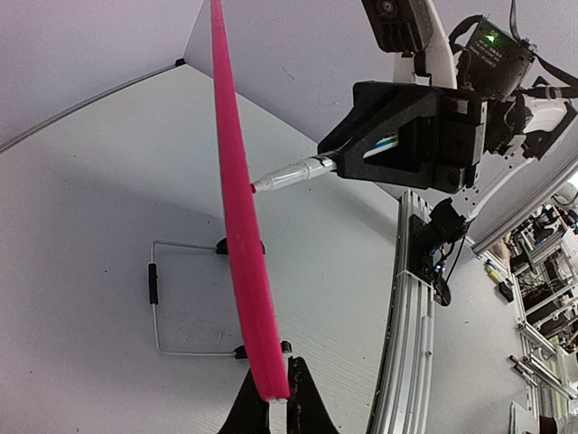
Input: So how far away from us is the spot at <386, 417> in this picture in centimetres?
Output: 37.0 centimetres
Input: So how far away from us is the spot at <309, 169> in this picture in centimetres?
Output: 14.4 centimetres
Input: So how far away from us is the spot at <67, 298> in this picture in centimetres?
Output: 29.8 centimetres
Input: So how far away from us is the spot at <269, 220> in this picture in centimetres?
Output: 53.5 centimetres
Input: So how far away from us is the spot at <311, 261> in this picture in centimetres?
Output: 51.7 centimetres
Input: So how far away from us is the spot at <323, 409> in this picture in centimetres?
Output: 6.3 centimetres
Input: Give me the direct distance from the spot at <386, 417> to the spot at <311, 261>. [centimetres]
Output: 28.7 centimetres
